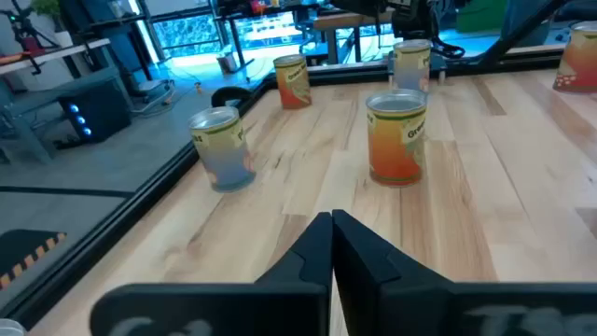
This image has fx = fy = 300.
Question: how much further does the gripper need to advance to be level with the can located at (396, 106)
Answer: Approx. 23.4 centimetres.

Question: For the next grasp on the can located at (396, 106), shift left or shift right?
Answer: Right.

